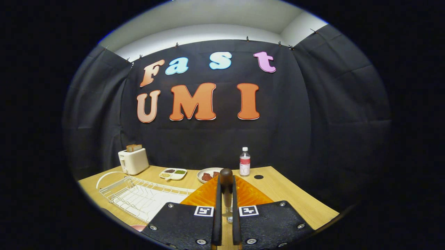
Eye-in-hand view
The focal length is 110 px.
Depth check: is pixel [249, 107] in front of the bowl located at [207, 174] from the camera's point of view? True or false? Answer: False.
Which one is farther, camera-wise: the orange ribbed plate located at [203, 198] or the white toaster located at [133, 160]? Answer: The white toaster.
please estimate depth for the small black disc located at [259, 176]
Report lengths in mm. Answer: 551mm.
How far away does the table located at [296, 201] sit from the point where this was shot? Report lengths in mm. Answer: 273mm.
Tell me how far into the scene pixel [178, 125] sits, measured from the camera. Report lengths in mm. Answer: 776mm.
